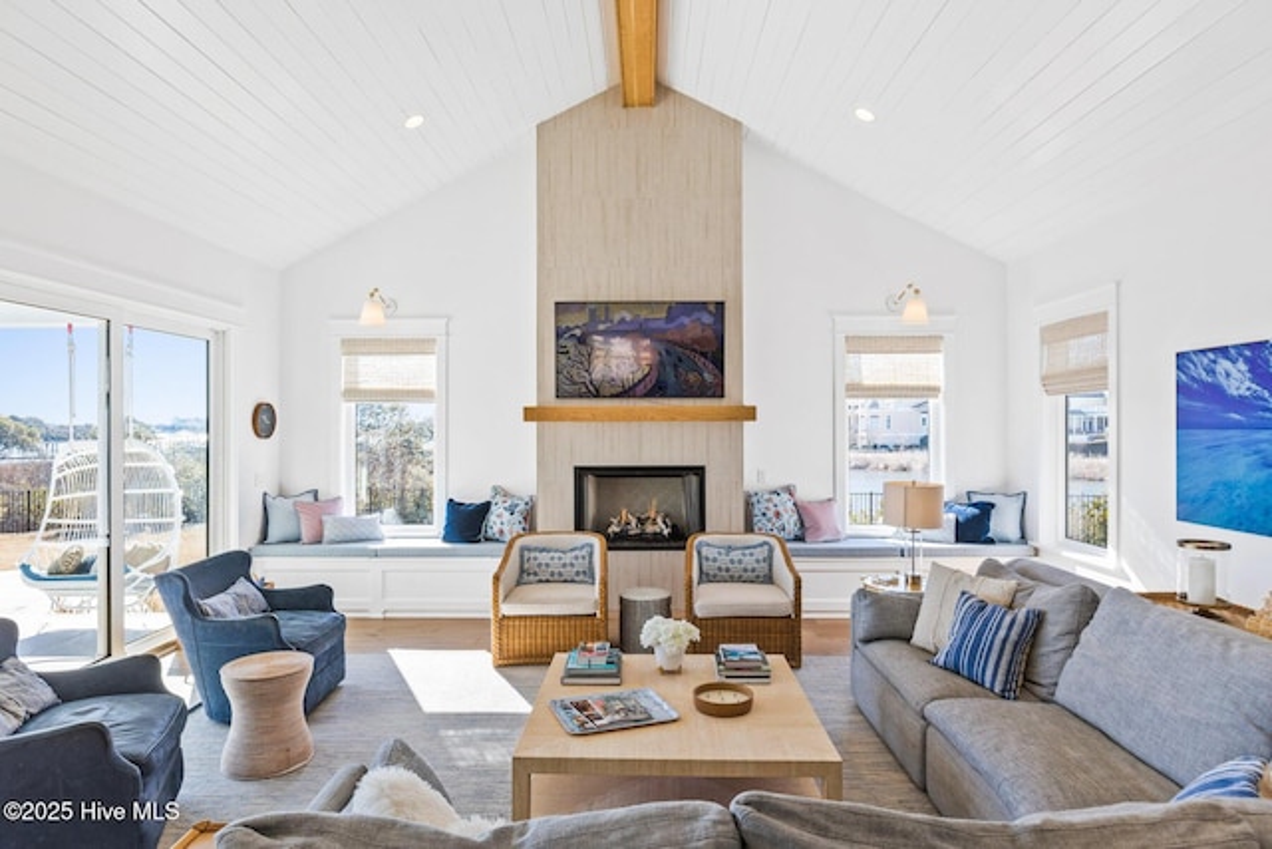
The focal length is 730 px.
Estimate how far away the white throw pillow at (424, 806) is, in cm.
135.4
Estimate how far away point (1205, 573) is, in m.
3.293
